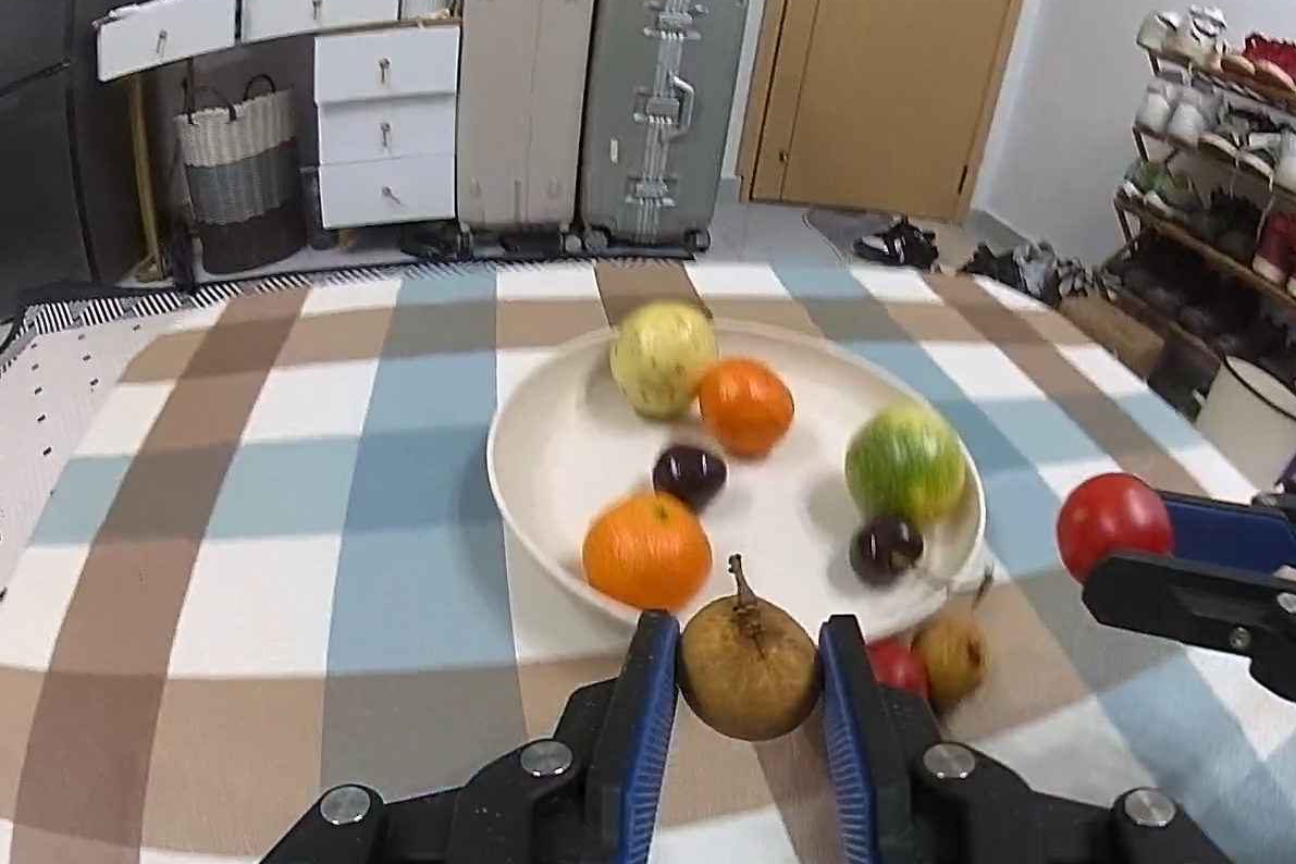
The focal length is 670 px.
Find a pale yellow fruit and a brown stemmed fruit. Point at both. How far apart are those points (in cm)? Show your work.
Pale yellow fruit: pixel (662, 357), depth ≈ 32.1 cm
Brown stemmed fruit: pixel (750, 668), depth ≈ 11.7 cm
Gap across the image ≈ 9.7 cm
Depth gap = 32.1 - 11.7 = 20.4 cm
Straight-line distance = sqrt(gap across the image^2 + depth gap^2) = sqrt(9.7^2 + 20.4^2) = 22.6 cm
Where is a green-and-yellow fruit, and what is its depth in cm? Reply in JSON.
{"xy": [904, 461], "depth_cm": 28.1}
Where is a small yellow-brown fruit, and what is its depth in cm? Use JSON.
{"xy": [951, 657], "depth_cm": 22.5}
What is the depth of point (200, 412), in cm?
29.7
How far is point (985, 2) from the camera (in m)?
2.017
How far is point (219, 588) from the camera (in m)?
0.213
